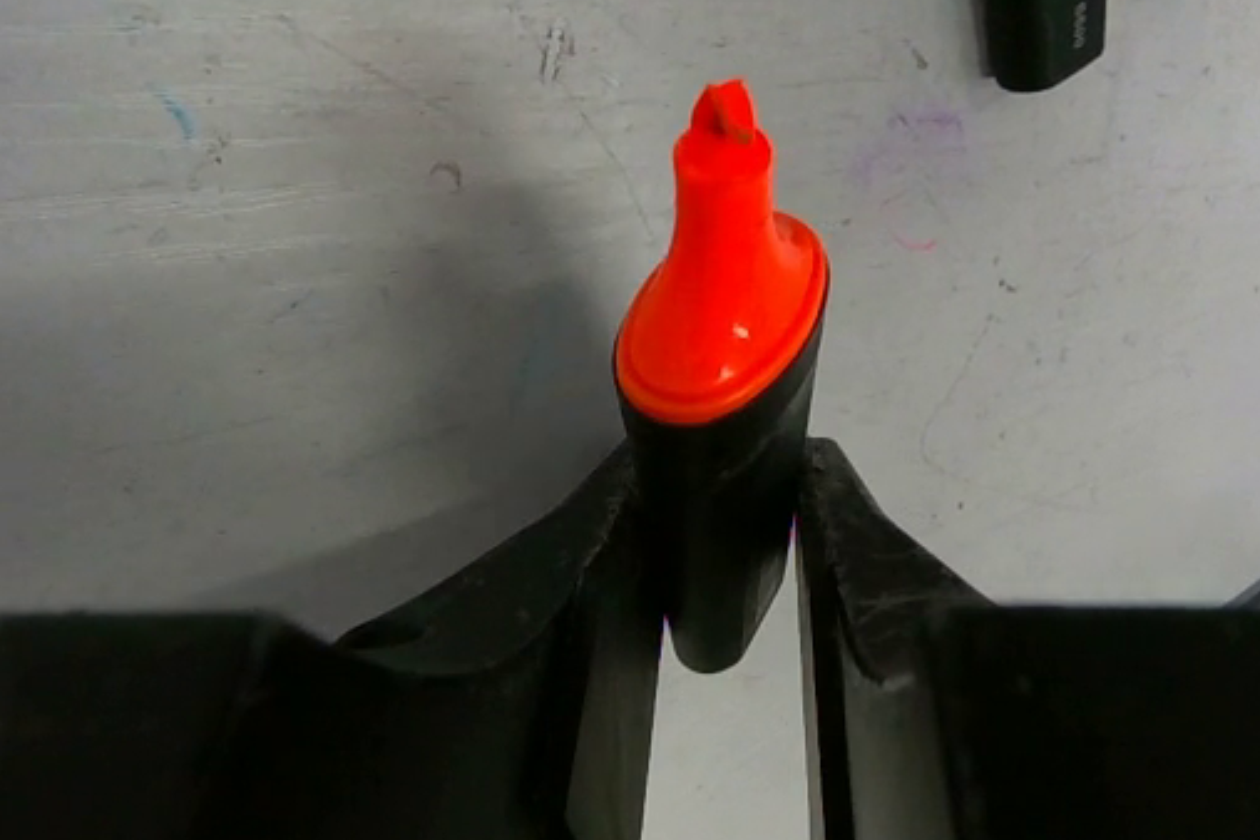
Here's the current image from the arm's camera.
**Question:** Does the orange highlighter at (719, 339) have a width larger than 0.008m?
**Answer:** Yes.

